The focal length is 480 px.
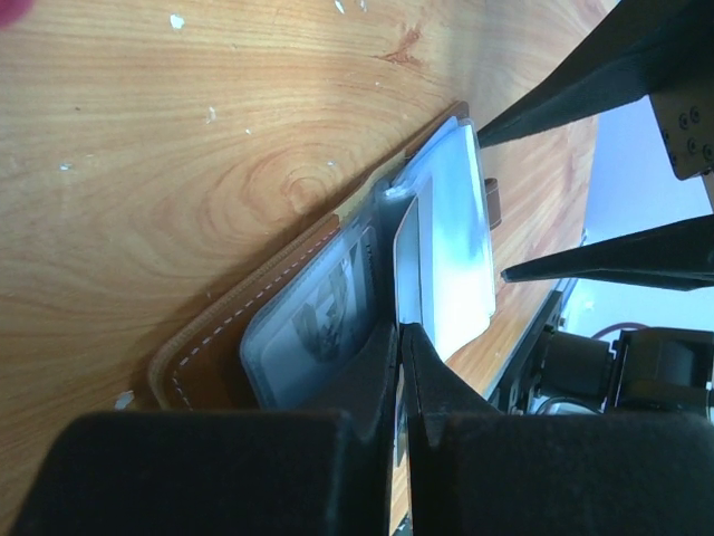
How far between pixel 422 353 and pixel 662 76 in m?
0.14

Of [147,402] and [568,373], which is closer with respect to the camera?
[147,402]

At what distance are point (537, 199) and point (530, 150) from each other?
56mm

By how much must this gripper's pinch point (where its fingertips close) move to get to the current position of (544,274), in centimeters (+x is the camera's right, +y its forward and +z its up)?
(5.4, 2.3, 1.8)

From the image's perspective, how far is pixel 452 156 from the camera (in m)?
0.17

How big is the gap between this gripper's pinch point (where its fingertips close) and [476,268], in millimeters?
66

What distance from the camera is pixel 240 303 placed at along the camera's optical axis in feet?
0.35

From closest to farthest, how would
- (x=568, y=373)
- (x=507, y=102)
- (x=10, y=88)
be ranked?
(x=10, y=88) < (x=507, y=102) < (x=568, y=373)

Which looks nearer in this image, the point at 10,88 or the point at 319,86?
the point at 10,88

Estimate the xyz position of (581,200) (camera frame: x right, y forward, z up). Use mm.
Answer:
(270, 554, 81)

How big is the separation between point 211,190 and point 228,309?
0.99 inches

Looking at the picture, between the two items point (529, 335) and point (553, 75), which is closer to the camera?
point (553, 75)

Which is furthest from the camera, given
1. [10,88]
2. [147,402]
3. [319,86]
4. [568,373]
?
[568,373]

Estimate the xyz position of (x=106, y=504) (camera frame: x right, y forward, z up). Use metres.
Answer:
(-0.016, 0.033, -0.015)

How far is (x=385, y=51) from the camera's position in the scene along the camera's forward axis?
0.458 feet

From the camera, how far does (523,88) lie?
265mm

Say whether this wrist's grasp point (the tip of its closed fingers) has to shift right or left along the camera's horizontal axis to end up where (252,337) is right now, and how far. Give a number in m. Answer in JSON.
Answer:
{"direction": "left", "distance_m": 0.036}

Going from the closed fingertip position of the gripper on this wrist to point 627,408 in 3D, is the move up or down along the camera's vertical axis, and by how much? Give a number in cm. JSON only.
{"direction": "down", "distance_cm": 9.1}

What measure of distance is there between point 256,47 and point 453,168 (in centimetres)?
9.3

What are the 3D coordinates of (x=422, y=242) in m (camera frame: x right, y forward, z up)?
(0.022, 0.160, 0.008)

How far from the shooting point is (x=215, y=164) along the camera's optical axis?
97 mm

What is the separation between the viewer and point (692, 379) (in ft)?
1.12

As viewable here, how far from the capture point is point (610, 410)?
0.37 meters

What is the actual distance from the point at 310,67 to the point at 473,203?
0.314 feet

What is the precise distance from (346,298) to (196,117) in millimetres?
58

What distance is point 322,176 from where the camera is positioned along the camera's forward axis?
12.6cm

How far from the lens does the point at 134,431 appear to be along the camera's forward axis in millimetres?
36
